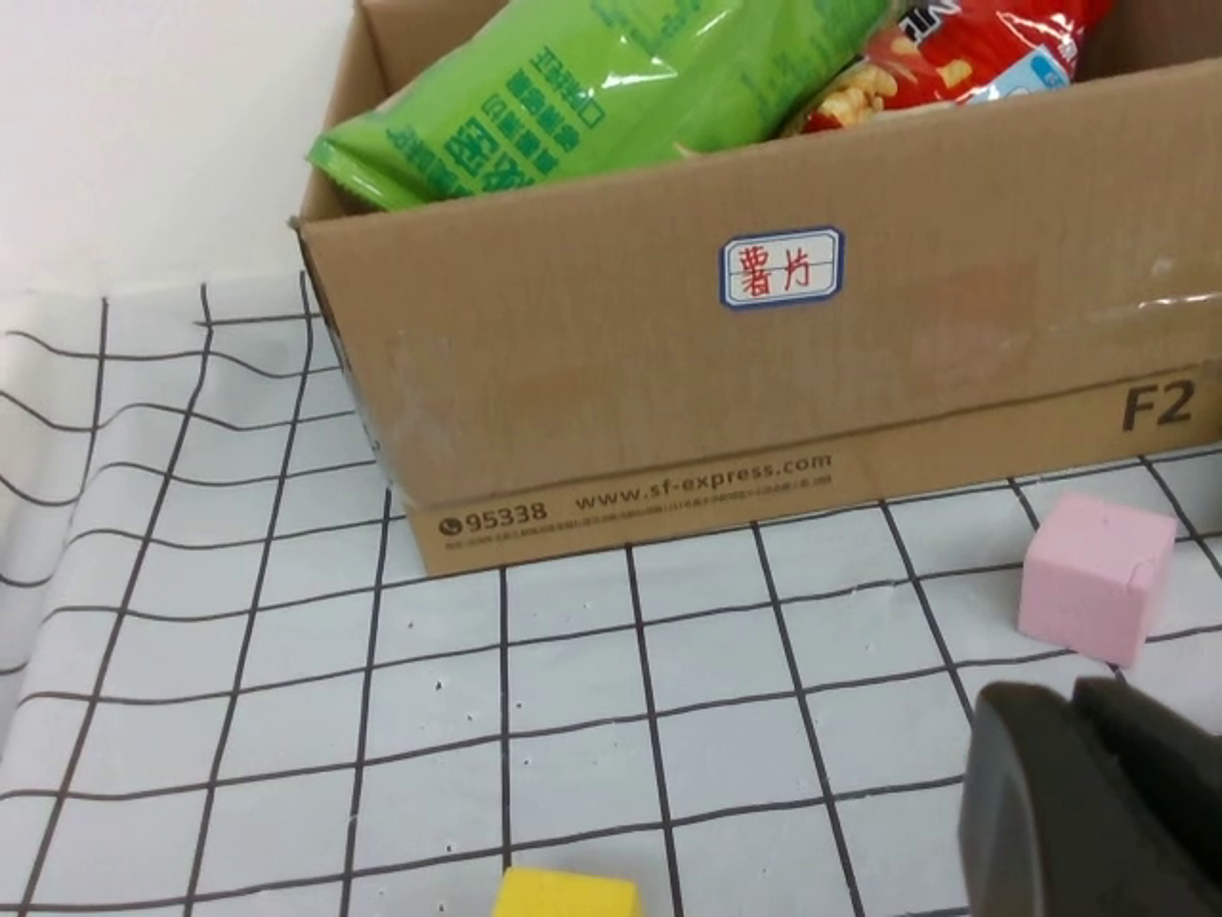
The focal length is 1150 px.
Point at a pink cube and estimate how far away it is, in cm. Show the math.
Position in the image: (1096, 568)
Edges: (1076, 649), (1113, 505)
Size in pixels = √((1113 − 1076)² + (649 − 505)²) = 149 px
Physical size ≈ 4.7 cm
Depth = focal length × physical size ÷ size in pixels = 1150 × 4.7 ÷ 149 = 36.3 cm
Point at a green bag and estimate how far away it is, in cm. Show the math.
Position in the image: (566, 86)
Edges: (341, 125), (871, 31)
Size in pixels = √((871 − 341)² + (125 − 31)²) = 538 px
Physical size ≈ 17.1 cm
Depth = focal length × physical size ÷ size in pixels = 1150 × 17.1 ÷ 538 = 36.6 cm
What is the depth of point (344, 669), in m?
0.410
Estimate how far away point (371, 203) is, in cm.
38.2
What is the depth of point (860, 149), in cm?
33.4
